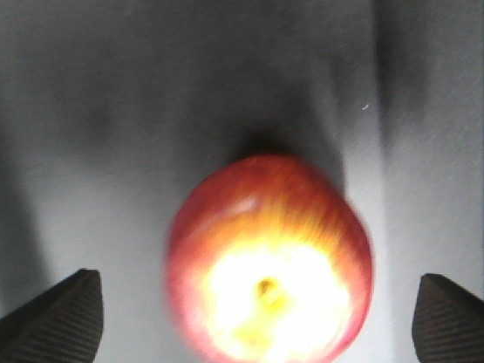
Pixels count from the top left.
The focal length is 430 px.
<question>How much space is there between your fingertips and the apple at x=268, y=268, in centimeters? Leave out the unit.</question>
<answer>1.9</answer>
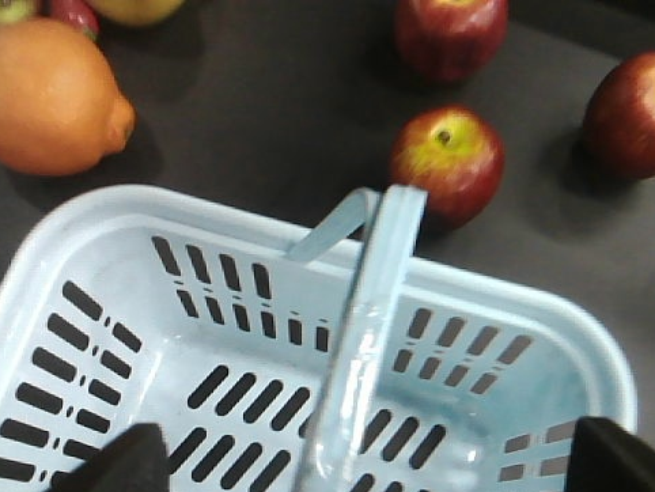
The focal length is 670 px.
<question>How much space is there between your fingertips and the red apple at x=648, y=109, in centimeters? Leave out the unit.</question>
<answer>37.9</answer>
